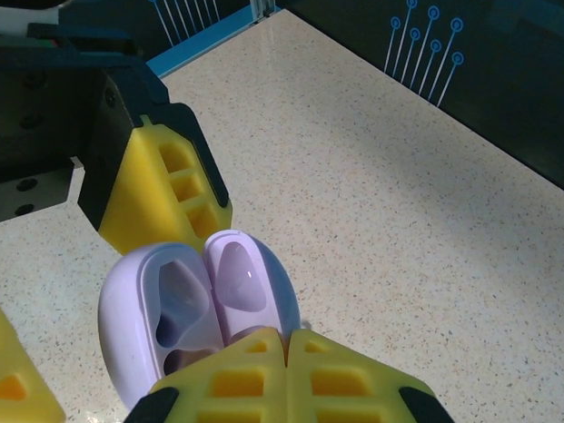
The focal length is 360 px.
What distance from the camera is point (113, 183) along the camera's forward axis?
122 mm

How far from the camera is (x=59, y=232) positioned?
0.499 m

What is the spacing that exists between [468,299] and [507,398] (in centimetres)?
10.3

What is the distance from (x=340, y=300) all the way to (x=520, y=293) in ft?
0.680

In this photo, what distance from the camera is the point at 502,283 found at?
1.352 feet

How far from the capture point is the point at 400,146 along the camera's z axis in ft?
1.709

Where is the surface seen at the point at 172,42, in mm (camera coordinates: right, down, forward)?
(-214, -329, 691)

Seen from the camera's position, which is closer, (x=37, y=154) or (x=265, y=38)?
(x=37, y=154)

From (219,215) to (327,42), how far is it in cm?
62.1

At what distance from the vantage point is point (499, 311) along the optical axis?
39.7 centimetres

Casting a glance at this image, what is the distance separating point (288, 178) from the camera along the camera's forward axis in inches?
20.07

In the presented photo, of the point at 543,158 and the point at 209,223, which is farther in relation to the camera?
the point at 543,158

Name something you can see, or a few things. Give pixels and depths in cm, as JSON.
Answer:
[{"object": "purple charging case", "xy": [185, 312], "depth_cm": 8.9}]

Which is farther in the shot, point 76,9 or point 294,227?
point 76,9

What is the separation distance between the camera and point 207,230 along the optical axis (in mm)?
119

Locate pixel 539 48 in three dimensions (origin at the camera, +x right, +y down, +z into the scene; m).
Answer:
(0.287, -0.181, 0.393)

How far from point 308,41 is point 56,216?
514 millimetres

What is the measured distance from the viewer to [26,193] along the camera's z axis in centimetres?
12.3
